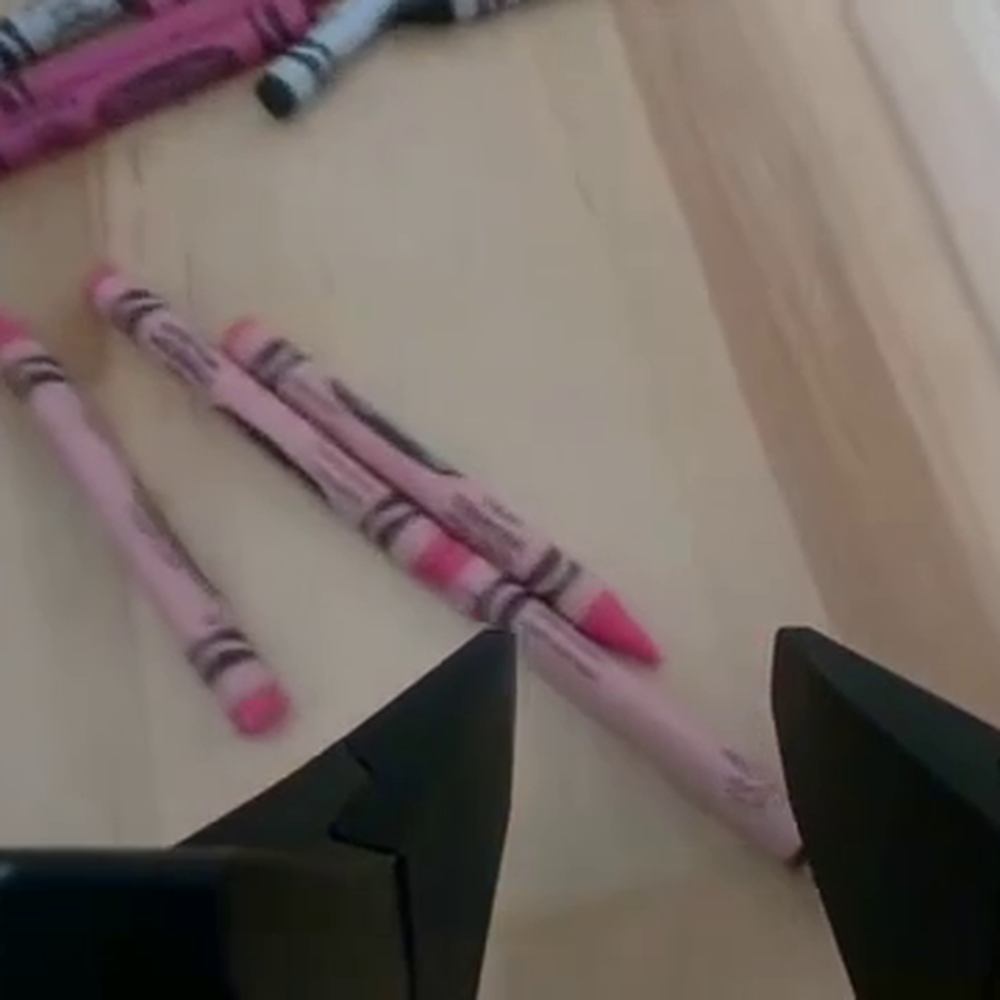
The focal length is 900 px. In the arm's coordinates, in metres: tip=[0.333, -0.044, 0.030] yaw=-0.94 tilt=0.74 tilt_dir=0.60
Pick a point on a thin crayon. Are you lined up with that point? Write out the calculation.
Thin crayon: at (609, 693)
Where the gripper would land if lowered straight down: (628, 705)
Error right in the image ≈ -0.002 m
Error up in the image ≈ 0.002 m
Image right, in the arm's axes = (cos(yaw), sin(yaw)) = (cos(-0.94), sin(-0.94)) = (0.590, -0.808)
Image up, in the arm's axes = (-sin(yaw), cos(yaw)) = (0.808, 0.590)
Move = error right * image right + error up * image up = -0.002 * (0.590, -0.808) + 0.002 * (0.808, 0.590) = (0.000, 0.003) m
New position = tip + move = (0.333, -0.044) + (0.000, 0.003) = (0.333, -0.041) m
Length of the move = sqrt(0.000^2 + 0.003^2) = 0.003 m
Lined up (within 0.02 m)? 0.003 < 0.02, so yes
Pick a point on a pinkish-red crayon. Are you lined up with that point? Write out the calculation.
Pinkish-red crayon: at (151, 73)
Where the gripper would land if lowered straight down: (628, 705)
Error right in the image ≈ -0.092 m
Error up in the image ≈ 0.119 m
Image right, in the arm's axes = (cos(yaw), sin(yaw)) = (cos(-0.94), sin(-0.94)) = (0.590, -0.808)
Image up, in the arm's axes = (-sin(yaw), cos(yaw)) = (0.808, 0.590)
Move = error right * image right + error up * image up = -0.092 * (0.590, -0.808) + 0.119 * (0.808, 0.590) = (0.042, 0.145) m
New position = tip + move = (0.333, -0.044) + (0.042, 0.145) = (0.375, 0.101) m
Length of the move = sqrt(0.042^2 + 0.145^2) = 0.151 m
Lined up (within 0.02 m)? 0.151 >= 0.02, so no
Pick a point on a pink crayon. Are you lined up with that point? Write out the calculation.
Pink crayon: at (237, 679)
Where the gripper would land if lowered straight down: (628, 705)
Error right in the image ≈ -0.061 m
Error up in the image ≈ 0.003 m
Image right, in the arm's axes = (cos(yaw), sin(yaw)) = (cos(-0.94), sin(-0.94)) = (0.590, -0.808)
Image up, in the arm's axes = (-sin(yaw), cos(yaw)) = (0.808, 0.590)
Move = error right * image right + error up * image up = -0.061 * (0.590, -0.808) + 0.003 * (0.808, 0.590) = (-0.034, 0.051) m
New position = tip + move = (0.333, -0.044) + (-0.034, 0.051) = (0.299, 0.007) m
Length of the move = sqrt((-0.034)^2 + 0.051^2) = 0.061 m
Lined up (within 0.02 m)? 0.061 >= 0.02, so no
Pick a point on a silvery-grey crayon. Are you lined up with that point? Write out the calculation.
Silvery-grey crayon: at (301, 73)
Where the gripper would land if lowered straight down: (628, 705)
Error right in the image ≈ -0.063 m
Error up in the image ≈ 0.120 m
Image right, in the arm's axes = (cos(yaw), sin(yaw)) = (cos(-0.94), sin(-0.94)) = (0.590, -0.808)
Image up, in the arm's axes = (-sin(yaw), cos(yaw)) = (0.808, 0.590)
Move = error right * image right + error up * image up = -0.063 * (0.590, -0.808) + 0.120 * (0.808, 0.590) = (0.060, 0.122) m
New position = tip + move = (0.333, -0.044) + (0.060, 0.122) = (0.393, 0.078) m
Length of the move = sqrt(0.060^2 + 0.122^2) = 0.136 m
Lined up (within 0.02 m)? 0.136 >= 0.02, so no
